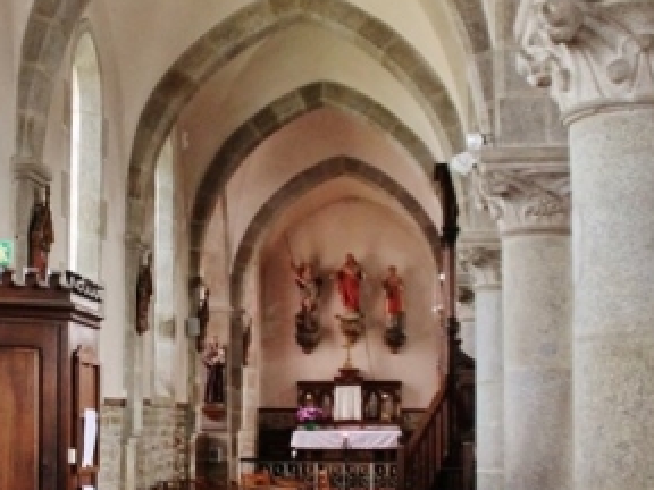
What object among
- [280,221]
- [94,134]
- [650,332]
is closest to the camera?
[650,332]

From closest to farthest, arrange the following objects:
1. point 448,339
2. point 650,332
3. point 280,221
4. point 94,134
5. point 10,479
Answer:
point 650,332 → point 10,479 → point 94,134 → point 448,339 → point 280,221

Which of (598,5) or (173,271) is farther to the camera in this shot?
(173,271)

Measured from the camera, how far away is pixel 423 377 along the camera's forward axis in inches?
1179

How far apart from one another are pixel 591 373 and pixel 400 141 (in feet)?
52.6

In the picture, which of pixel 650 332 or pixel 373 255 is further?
pixel 373 255

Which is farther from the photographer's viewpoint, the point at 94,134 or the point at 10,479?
the point at 94,134

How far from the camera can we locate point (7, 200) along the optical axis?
36.2ft

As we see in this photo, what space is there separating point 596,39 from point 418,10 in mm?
10925

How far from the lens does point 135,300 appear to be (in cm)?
1577

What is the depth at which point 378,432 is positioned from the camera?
22.3 m

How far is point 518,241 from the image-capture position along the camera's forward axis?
31.0 feet

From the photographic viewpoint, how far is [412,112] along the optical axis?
68.4ft

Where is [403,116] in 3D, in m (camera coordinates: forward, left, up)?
(20.95, -1.11, 1.89)

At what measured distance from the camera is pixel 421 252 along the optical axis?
30.0 m

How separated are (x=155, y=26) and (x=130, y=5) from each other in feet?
1.85

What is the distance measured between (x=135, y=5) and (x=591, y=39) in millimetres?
10142

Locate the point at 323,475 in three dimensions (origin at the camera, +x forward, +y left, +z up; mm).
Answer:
(21304, 55, -3517)

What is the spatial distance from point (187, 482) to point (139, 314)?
2137 mm

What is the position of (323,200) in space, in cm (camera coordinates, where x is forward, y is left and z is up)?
(3014, 9, 95)

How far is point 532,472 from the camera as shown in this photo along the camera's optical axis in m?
9.12

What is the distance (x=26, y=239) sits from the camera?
11.2 meters

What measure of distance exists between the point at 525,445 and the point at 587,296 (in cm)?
420
